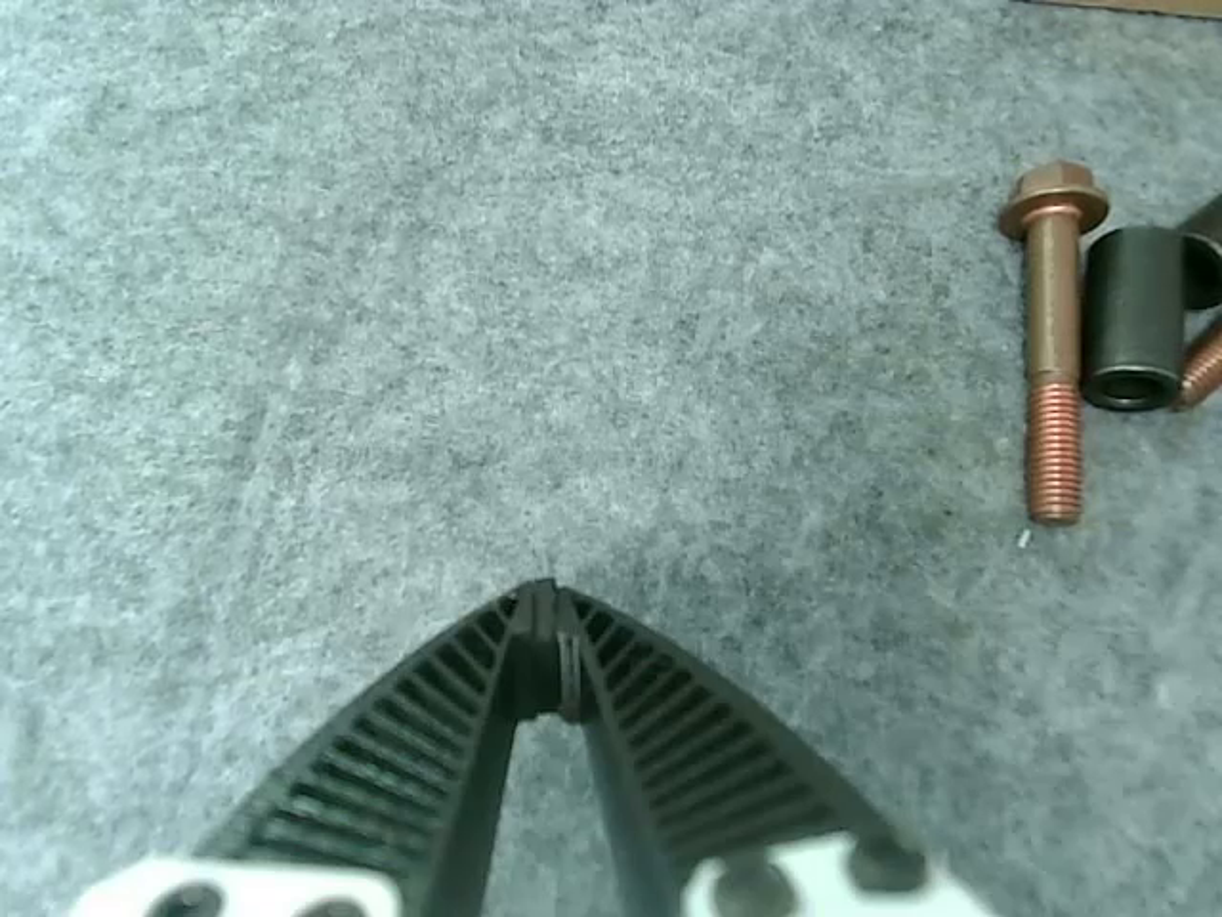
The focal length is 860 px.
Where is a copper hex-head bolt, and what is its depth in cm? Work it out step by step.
Location: (1058, 205)
Edges: (1027, 504), (1058, 162)
Size in the image = sqrt((1058 - 1027)**2 + (504 - 162)**2) = 343 px
Actual size ~ 7.2 cm
Distance = focal length * actual size / size in the image = 860 * 7.2 / 343 = 18.1 cm
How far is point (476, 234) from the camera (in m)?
0.186
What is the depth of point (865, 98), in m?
0.202
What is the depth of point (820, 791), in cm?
8.3
